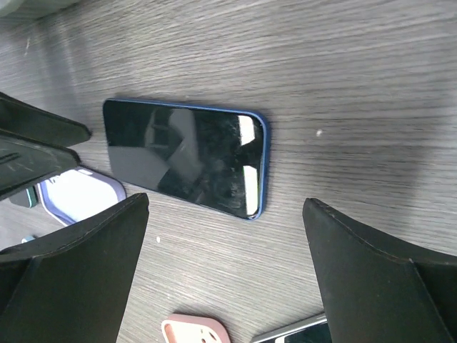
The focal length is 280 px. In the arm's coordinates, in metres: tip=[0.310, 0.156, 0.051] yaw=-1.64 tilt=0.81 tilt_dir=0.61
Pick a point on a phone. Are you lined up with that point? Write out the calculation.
Phone: at (201, 155)
Where the gripper would land, going straight down: (253, 188)
Error right in the image ≈ -0.039 m
Error up in the image ≈ 0.016 m
Image right, in the arm's axes = (cos(yaw), sin(yaw)) = (cos(-1.64), sin(-1.64)) = (-0.069, -0.998)
Image up, in the arm's axes = (-sin(yaw), cos(yaw)) = (0.998, -0.069)
Move = error right * image right + error up * image up = -0.039 * (-0.069, -0.998) + 0.016 * (0.998, -0.069) = (0.019, 0.038) m
New position = tip + move = (0.310, 0.156) + (0.019, 0.038) = (0.329, 0.194) m
Length of the move = sqrt(0.019^2 + 0.038^2) = 0.042 m
Lined up (within 0.02 m)? 0.042 >= 0.02, so no
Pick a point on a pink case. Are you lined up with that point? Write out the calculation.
Pink case: at (180, 328)
Where the gripper would land, going straight down: (253, 188)
Error right in the image ≈ -0.076 m
Error up in the image ≈ -0.157 m
Image right, in the arm's axes = (cos(yaw), sin(yaw)) = (cos(-1.64), sin(-1.64)) = (-0.069, -0.998)
Image up, in the arm's axes = (-sin(yaw), cos(yaw)) = (0.998, -0.069)
Move = error right * image right + error up * image up = -0.076 * (-0.069, -0.998) + (-0.157) * (0.998, -0.069) = (-0.151, 0.087) m
New position = tip + move = (0.310, 0.156) + (-0.151, 0.087) = (0.159, 0.243) m
Length of the move = sqrt((-0.151)^2 + 0.087^2) = 0.174 m
Lined up (within 0.02 m)? 0.174 >= 0.02, so no
